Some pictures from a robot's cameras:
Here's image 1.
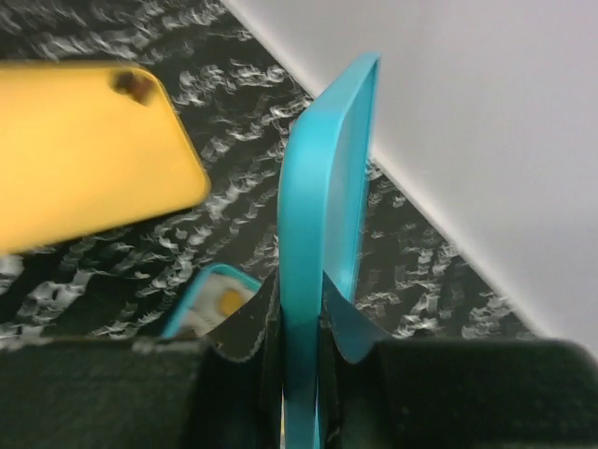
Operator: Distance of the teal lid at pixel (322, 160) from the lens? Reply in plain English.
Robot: The camera is 8.7 cm from the teal lid at pixel (322, 160).
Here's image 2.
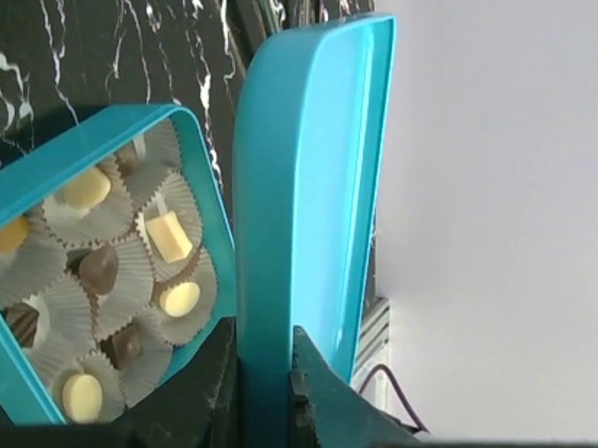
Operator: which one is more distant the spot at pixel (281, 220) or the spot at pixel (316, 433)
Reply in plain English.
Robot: The spot at pixel (281, 220), it's more distant.
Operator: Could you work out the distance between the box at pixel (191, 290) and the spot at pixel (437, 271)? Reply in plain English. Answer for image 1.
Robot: Somewhere around 42.3 cm.
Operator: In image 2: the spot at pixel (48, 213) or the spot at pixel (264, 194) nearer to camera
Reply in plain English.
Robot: That's the spot at pixel (264, 194).
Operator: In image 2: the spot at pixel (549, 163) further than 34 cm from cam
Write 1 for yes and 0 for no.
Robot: 1
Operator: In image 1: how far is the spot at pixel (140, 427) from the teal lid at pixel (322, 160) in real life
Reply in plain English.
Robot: Around 6.9 cm, point to point.
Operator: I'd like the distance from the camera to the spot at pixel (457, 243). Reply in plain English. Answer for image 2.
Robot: The depth is 86.4 cm.
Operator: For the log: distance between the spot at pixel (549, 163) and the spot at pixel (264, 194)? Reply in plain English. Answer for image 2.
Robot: Around 76.3 cm, point to point.
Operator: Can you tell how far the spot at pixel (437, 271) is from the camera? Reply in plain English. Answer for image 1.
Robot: The spot at pixel (437, 271) sits about 63.5 cm away.
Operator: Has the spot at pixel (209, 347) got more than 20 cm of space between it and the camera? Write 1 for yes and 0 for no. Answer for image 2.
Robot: 0
